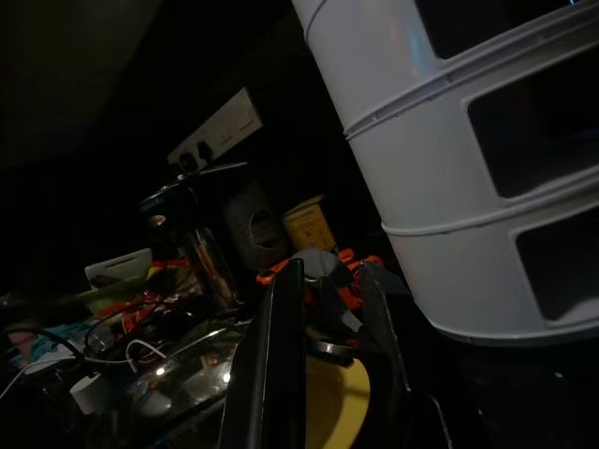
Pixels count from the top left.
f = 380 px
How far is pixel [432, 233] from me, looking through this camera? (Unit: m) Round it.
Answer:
It's about 0.31 meters away.
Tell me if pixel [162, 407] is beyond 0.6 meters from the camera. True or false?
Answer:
false
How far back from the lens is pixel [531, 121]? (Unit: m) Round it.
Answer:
Close to 0.43 meters.
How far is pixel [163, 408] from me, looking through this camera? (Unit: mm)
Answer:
Pixel [163, 408] sits about 320 millimeters away.
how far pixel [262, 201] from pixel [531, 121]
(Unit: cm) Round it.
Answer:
My estimate is 38 centimeters.
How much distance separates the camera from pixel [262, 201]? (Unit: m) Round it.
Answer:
That's 0.62 meters.
